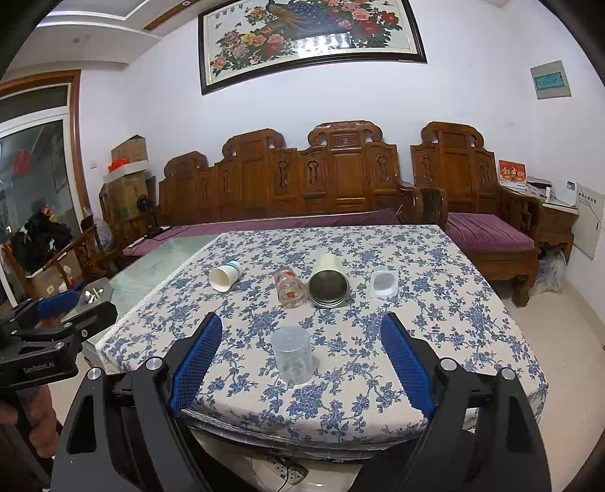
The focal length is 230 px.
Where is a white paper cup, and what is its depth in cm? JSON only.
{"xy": [224, 277], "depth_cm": 58.9}
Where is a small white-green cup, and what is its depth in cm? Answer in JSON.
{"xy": [384, 282], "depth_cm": 48.7}
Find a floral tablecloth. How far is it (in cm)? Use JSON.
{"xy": [340, 363], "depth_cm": 35.0}
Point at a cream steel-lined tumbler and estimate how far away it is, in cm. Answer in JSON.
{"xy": [328, 284], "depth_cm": 49.4}
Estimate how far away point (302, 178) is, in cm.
157.9
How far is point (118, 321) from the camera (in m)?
0.491
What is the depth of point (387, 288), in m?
0.488
